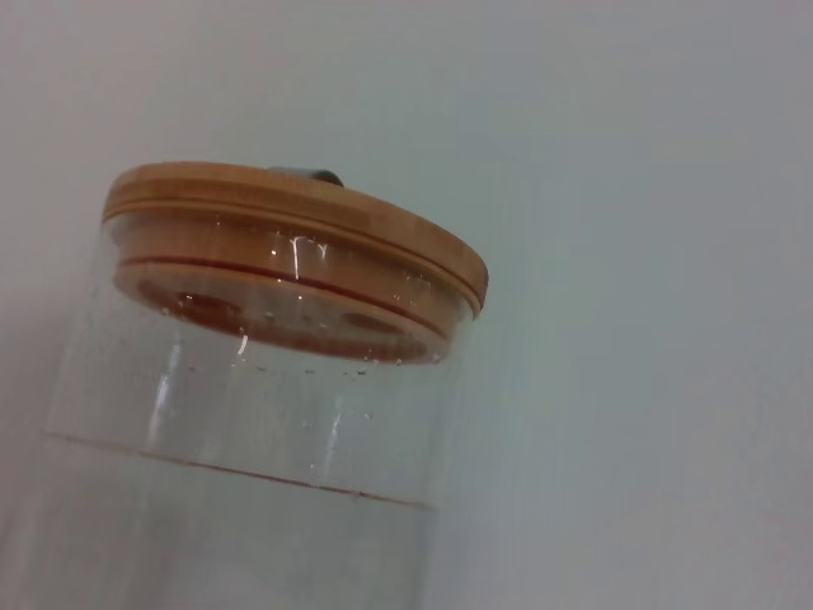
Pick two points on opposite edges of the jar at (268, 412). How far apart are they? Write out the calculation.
Real size: about 18.3 cm
Edge pixels: (61, 367), (437, 449)
Apparent size = sqrt((437 - 61)^2 + (449 - 367)^2) = 385 px
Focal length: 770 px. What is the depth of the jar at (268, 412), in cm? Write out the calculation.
Distance from the camera = focal length * real size / apparent size = 770 * 18.3 / 385 = 36.6 cm
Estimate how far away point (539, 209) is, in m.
0.427
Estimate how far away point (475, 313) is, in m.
0.294
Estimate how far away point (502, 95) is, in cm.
43.2
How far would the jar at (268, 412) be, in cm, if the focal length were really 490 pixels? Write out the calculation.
Distance from the camera = focal length * real size / apparent size = 490 * 18.3 / 385 = 23.3 cm
